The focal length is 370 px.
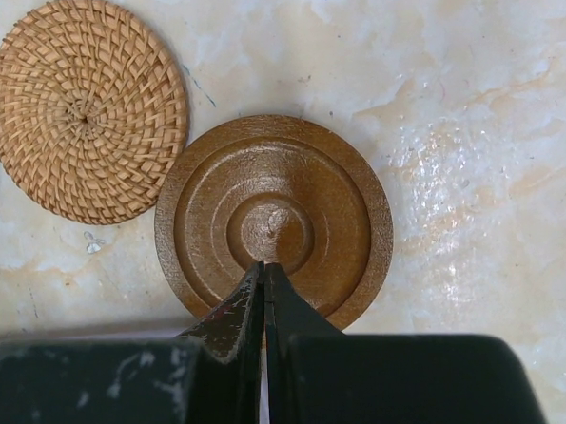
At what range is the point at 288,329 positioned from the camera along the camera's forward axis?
3.17 inches

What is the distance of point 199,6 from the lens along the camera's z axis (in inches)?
6.52

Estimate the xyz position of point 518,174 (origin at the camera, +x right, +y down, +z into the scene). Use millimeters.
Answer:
(100, -16, 159)

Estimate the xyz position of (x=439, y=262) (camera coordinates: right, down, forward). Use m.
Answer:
(0.071, 0.023, 0.170)

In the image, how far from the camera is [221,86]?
17.1 cm

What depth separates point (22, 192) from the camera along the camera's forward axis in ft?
0.65

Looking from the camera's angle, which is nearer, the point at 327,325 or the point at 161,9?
the point at 327,325

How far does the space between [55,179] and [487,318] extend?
22.1 centimetres

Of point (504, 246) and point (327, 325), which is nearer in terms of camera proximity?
point (327, 325)

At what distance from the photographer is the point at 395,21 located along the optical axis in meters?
0.15

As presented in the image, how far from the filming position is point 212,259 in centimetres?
17.7

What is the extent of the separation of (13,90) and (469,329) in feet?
0.82

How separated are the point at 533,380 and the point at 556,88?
13.0 centimetres

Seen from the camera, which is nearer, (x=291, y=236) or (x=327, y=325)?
(x=327, y=325)

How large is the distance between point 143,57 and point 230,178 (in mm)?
68

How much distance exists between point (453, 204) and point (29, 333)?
0.24 m

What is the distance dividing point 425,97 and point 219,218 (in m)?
0.10

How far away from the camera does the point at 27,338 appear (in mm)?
212

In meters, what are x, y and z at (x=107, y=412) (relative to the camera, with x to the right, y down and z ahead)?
(-0.014, 0.016, 0.029)

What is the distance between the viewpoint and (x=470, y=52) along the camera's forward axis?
0.503ft

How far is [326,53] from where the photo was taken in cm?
16.1
